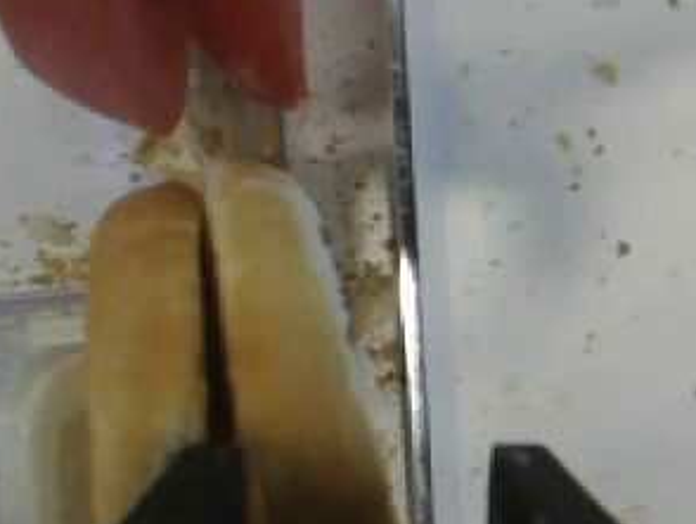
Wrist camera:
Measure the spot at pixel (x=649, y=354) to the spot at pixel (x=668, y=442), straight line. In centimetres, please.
1.9
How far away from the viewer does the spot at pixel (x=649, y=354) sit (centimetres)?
22.4
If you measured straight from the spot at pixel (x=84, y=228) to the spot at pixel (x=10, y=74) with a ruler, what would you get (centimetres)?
3.0
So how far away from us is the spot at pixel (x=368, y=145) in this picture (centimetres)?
21.1
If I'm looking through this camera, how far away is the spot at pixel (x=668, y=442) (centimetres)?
22.9
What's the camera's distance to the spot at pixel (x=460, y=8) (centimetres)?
20.5
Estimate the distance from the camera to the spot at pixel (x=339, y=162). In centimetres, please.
21.2
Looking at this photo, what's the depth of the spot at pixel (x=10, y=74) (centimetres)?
20.4
